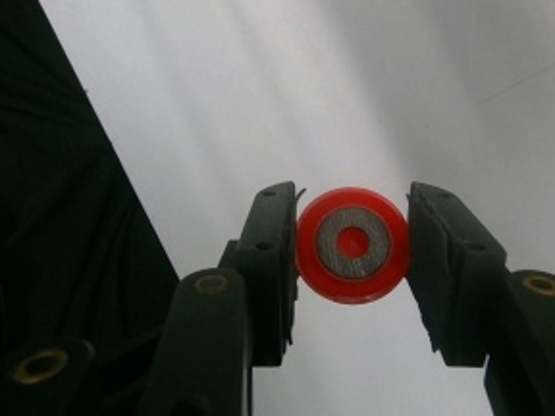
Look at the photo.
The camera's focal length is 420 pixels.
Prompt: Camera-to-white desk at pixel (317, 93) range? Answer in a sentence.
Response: I'd estimate 25cm.

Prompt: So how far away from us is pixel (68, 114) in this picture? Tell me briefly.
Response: About 35cm.

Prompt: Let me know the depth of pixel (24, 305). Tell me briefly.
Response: Depth: 35cm.

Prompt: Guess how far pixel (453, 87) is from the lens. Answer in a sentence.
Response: Pixel (453, 87) sits about 24cm away.

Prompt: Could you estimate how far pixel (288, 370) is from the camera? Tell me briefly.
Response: About 26cm from the camera.

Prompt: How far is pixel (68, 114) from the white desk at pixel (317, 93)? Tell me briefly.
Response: Roughly 22cm.

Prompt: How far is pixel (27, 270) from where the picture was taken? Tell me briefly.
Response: 35cm, roughly.

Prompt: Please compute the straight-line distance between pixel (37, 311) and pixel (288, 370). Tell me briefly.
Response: 22cm

